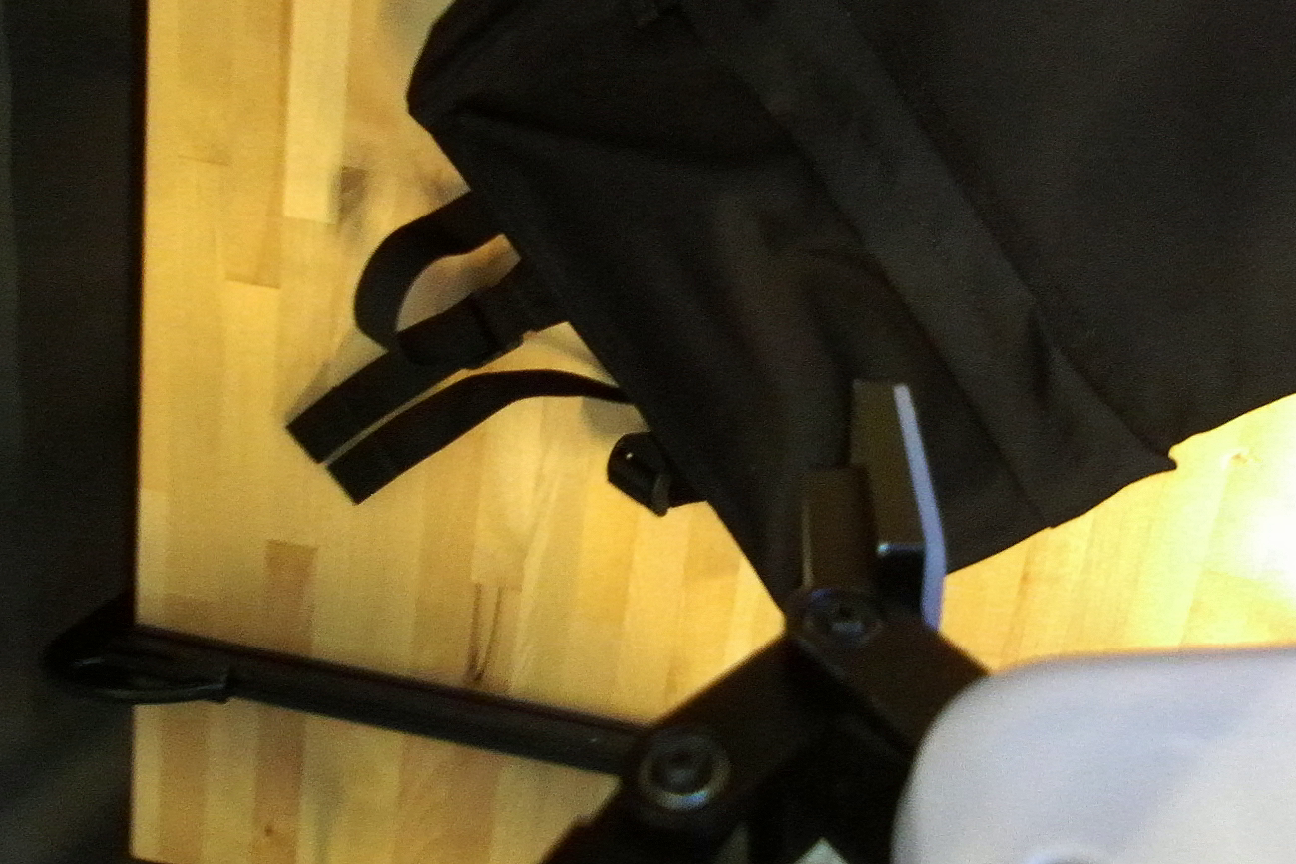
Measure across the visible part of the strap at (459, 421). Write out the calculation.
Real size ≈ 13.8 cm
Endpoints: (329, 470), (582, 377)
Size in the image = sqrt((582 - 329)^2 + (470 - 377)^2) = 270 px
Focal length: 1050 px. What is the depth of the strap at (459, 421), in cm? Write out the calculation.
Depth = focal length * real size / size in the image = 1050 * 13.8 / 270 = 53.7 cm
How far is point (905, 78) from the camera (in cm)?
37.8
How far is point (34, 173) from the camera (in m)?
0.634
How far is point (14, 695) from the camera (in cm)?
68.9
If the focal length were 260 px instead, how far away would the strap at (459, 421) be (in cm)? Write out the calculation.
Depth = focal length * real size / size in the image = 260 * 13.8 / 270 = 13.3 cm
